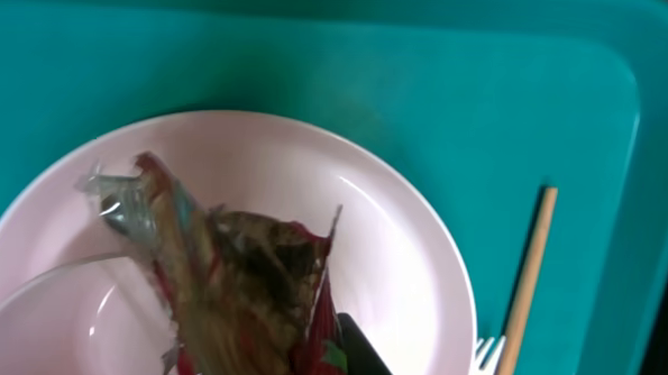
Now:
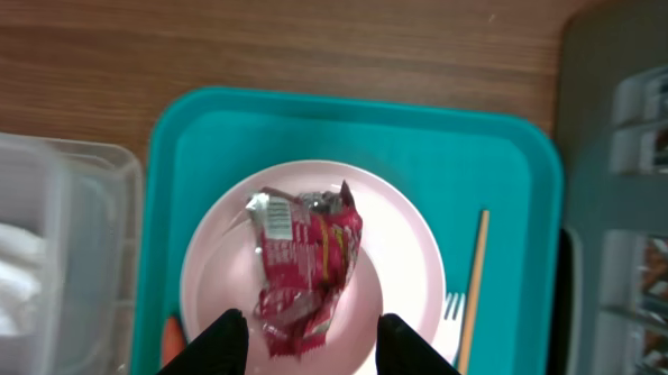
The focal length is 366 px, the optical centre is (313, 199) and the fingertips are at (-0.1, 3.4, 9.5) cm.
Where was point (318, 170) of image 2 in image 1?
[238, 128]
